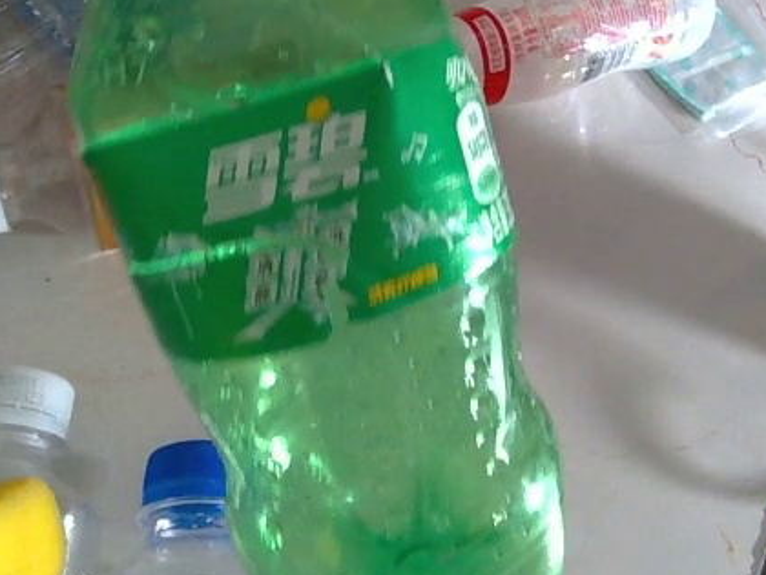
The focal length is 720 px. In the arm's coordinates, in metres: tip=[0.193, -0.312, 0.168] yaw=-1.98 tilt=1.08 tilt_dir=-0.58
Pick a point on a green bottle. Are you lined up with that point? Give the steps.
Green bottle: pixel (278, 94)
Where the gripper would land, going straight down: (391, 536)
Offset right in the image ≈ -0.027 m
Offset up in the image ≈ 0.036 m
Image right, in the arm's axes = (cos(yaw), sin(yaw)) = (cos(-1.98), sin(-1.98)) = (-0.398, -0.917)
Image up, in the arm's axes = (-sin(yaw), cos(yaw)) = (0.917, -0.398)
Move = offset right · image right + offset up · image up = -0.027 · (-0.398, -0.917) + 0.036 · (0.917, -0.398) = (0.044, 0.010) m
New position = tip + move = (0.193, -0.312) + (0.044, 0.010) = (0.237, -0.302) m
Distance to move = √(0.044² + 0.010²) = 0.045 m
Lined up (within 0.02 m)? 0.045 ≥ 0.02, so no
